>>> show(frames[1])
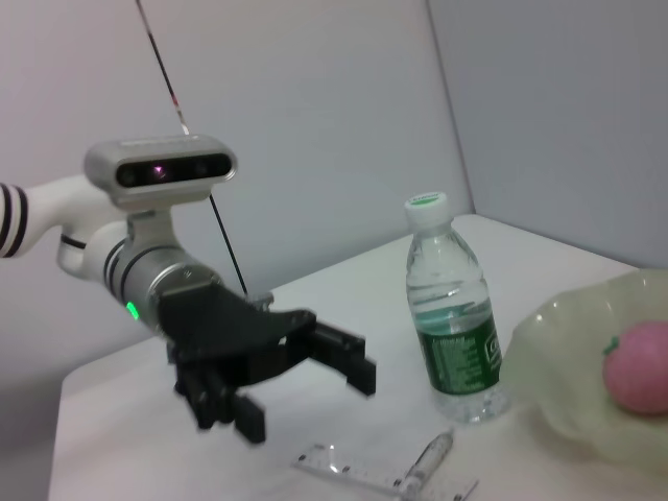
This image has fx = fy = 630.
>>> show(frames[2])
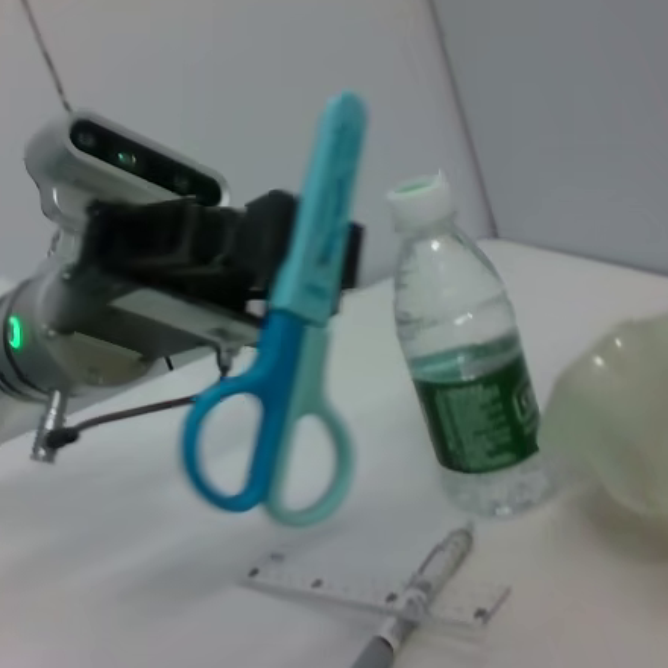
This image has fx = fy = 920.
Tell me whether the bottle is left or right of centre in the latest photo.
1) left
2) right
2)
